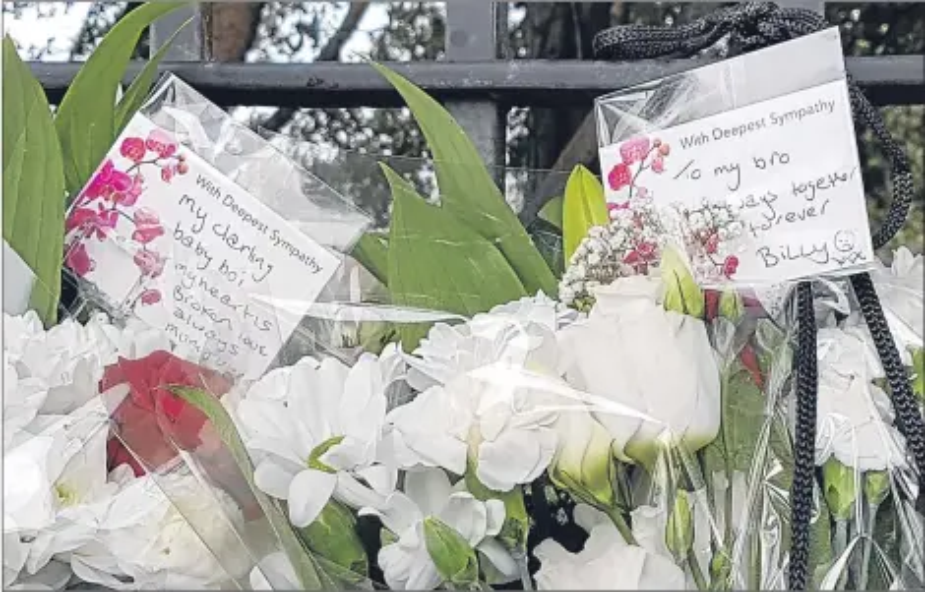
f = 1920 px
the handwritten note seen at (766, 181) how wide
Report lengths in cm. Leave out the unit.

9.8

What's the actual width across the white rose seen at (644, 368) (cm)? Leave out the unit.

6.2

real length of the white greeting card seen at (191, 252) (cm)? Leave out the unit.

9.5

